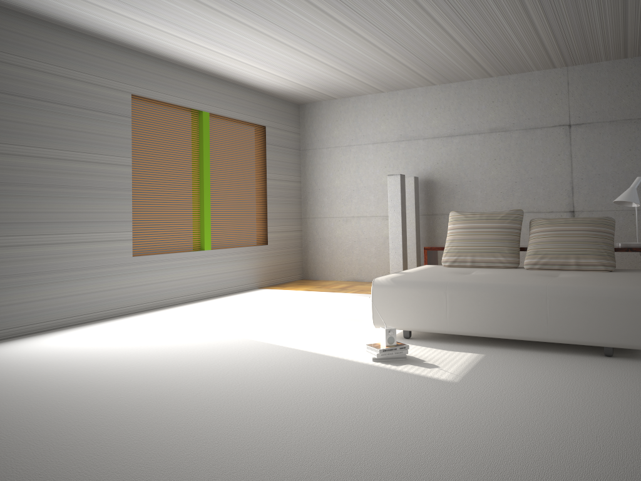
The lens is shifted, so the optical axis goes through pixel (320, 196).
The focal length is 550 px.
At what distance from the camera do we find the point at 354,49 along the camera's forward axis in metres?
6.85

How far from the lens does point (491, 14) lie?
5.76 meters

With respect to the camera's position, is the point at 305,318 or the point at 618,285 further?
the point at 305,318

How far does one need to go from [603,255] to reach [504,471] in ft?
11.2

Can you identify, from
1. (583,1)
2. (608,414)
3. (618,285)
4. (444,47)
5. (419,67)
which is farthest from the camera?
(419,67)

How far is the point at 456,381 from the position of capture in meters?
3.54

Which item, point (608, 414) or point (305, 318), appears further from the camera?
point (305, 318)

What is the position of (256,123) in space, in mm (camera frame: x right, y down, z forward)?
(-1021, -1153, 8804)

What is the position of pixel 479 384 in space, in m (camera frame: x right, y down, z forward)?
(0.99, 1.18, 3.45)

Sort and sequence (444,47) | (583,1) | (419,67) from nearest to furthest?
(583,1) → (444,47) → (419,67)

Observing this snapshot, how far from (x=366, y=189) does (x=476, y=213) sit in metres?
3.44

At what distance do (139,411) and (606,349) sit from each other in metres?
3.25

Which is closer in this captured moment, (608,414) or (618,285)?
(608,414)

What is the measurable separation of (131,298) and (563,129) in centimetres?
620

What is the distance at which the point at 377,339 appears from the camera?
4801mm

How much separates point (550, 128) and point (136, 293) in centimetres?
603

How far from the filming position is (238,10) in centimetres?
550

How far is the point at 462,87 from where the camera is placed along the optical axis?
857 cm

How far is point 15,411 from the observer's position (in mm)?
3150

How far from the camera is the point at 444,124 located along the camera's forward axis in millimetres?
8691

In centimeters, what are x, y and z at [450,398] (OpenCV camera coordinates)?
(75, 117, 320)

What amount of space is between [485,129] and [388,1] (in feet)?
12.0

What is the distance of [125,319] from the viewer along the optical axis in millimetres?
6090
